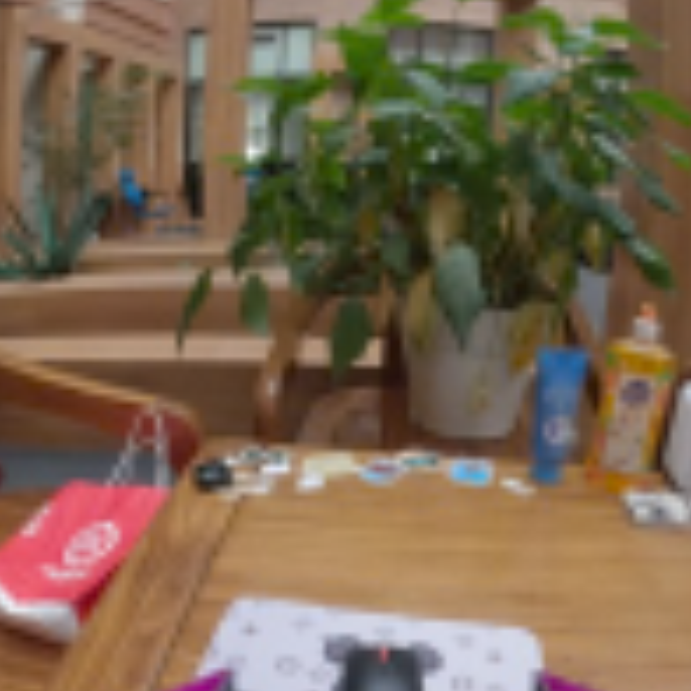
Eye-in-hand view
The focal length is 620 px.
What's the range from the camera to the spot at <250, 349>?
~189cm
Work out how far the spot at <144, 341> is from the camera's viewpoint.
~201cm
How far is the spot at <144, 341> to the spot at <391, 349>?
~94cm
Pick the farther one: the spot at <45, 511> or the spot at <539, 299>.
The spot at <539, 299>
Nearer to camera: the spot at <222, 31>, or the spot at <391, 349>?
The spot at <391, 349>
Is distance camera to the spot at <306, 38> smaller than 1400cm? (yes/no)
Yes
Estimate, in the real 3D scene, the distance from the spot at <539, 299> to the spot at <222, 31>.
~441cm
